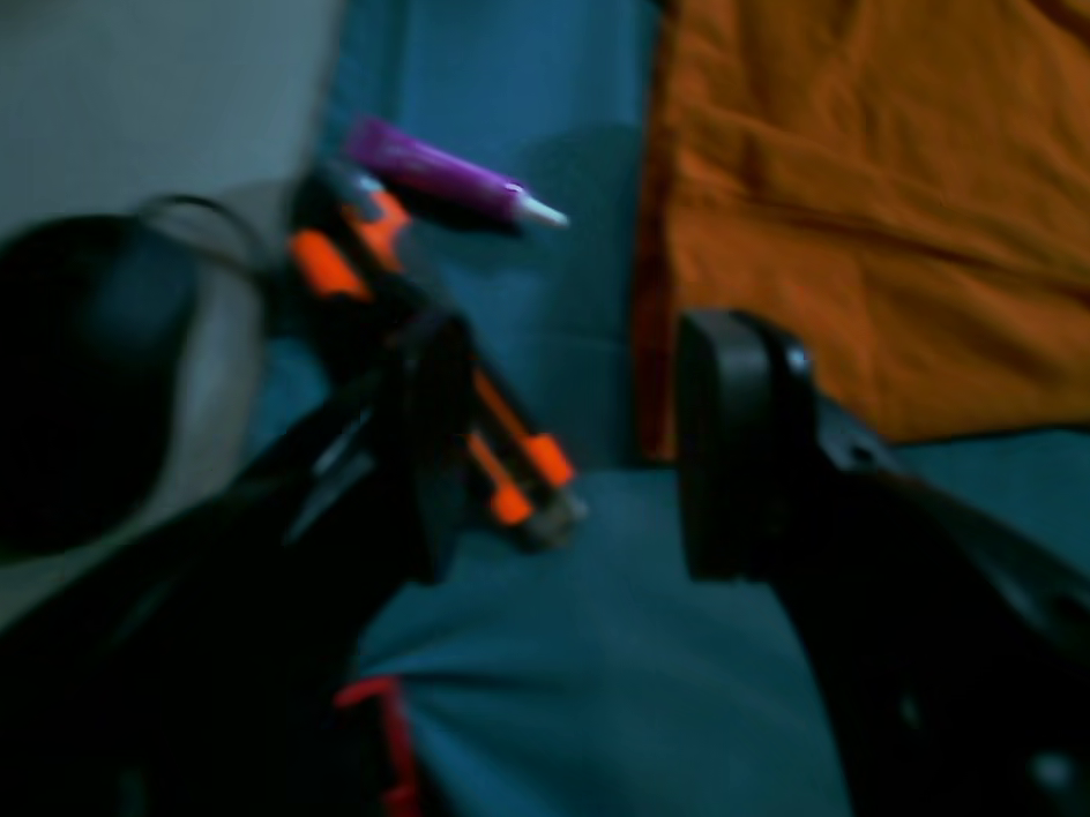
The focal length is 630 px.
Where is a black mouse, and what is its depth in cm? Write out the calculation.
Location: (71, 323)
Endpoints: (27, 549), (89, 216)
Size in the image = √((89 - 27)² + (549 - 216)²) = 339 px
True size ≈ 10.4 cm
Distance from the camera = focal length · true size / size in the image = 630 · 10.4 / 339 = 19.3 cm
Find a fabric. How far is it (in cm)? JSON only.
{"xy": [984, 179], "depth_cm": 29.0}
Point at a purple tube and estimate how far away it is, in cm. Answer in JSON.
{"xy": [404, 162], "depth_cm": 22.8}
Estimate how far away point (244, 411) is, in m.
0.21
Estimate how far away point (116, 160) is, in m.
0.22
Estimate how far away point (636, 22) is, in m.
0.27
